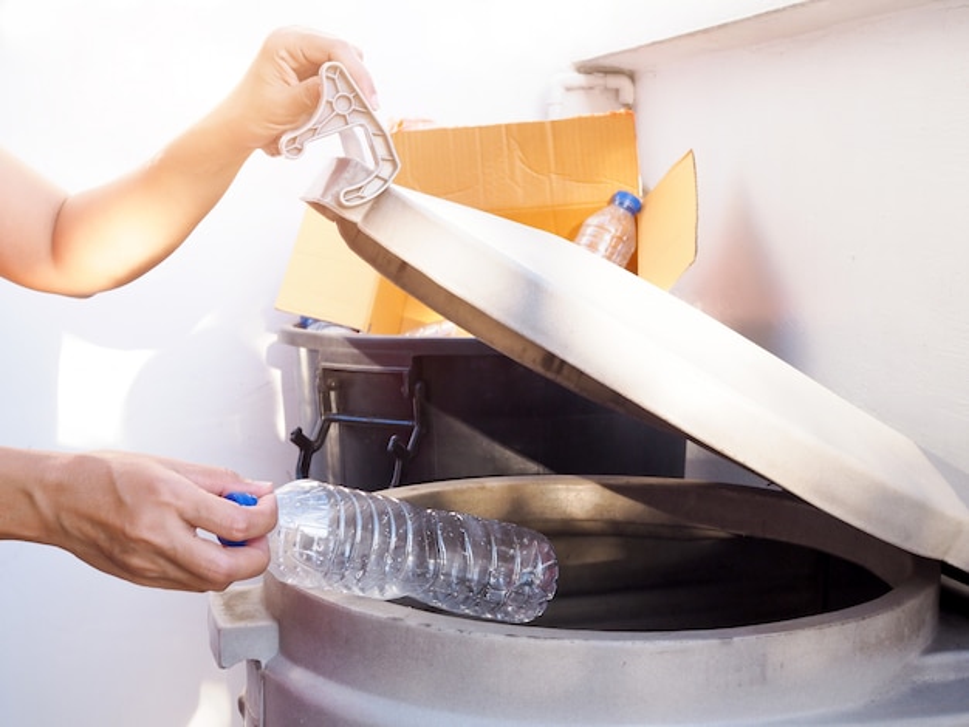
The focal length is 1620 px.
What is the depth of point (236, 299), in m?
1.910
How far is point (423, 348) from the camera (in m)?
1.387
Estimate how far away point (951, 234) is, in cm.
122.8
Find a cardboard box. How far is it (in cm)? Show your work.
Pixel: (502, 189)
Endpoints: (288, 266), (691, 155)
Span in the image = √((691 − 288)² + (266 − 155)²) = 418 px
Physical span ≈ 41.4 cm
Distance from the camera = focal length × physical span ÷ span in the image = 1620 × 41.4 ÷ 418 = 160.4 cm
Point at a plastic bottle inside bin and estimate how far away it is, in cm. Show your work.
Pixel: (409, 554)
Endpoints: (279, 526), (554, 582)
Span in the image = √((554 − 279)² + (582 − 526)²) = 281 px
Physical span ≈ 21.4 cm
Distance from the camera = focal length × physical span ÷ span in the image = 1620 × 21.4 ÷ 281 = 123.4 cm
